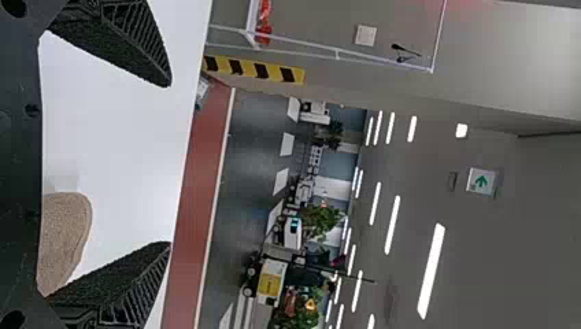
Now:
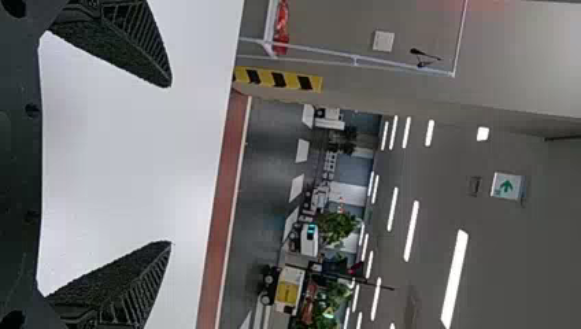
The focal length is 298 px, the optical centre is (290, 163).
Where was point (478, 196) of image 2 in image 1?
[455, 191]
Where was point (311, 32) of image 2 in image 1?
[295, 24]
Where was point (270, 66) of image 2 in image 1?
[253, 57]
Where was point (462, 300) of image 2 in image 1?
[437, 291]
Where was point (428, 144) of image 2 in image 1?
[410, 140]
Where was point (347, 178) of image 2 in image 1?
[331, 173]
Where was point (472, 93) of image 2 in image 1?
[449, 90]
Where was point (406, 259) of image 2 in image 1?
[386, 253]
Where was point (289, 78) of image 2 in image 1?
[272, 70]
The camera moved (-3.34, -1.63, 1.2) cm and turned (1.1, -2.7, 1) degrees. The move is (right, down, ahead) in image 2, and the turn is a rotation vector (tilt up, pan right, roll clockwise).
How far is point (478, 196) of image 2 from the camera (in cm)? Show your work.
In image 1: (455, 191)
Lens distortion: small
Corrected for the turn = (455, 191) rotated by (-1.1, 2.7, -1) degrees = (475, 195)
Parallax in x = 475 − 478 = -3 px, too small to triangulate
Depth by eye ≈ 353.2 cm
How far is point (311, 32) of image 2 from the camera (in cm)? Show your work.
In image 1: (295, 24)
Lens distortion: small
Corrected for the turn = (295, 24) rotated by (-1.1, 2.7, -1) degrees = (307, 30)
Parallax in x = 307 − 311 = -4 px, too small to triangulate
Depth by eye ≈ 202.5 cm
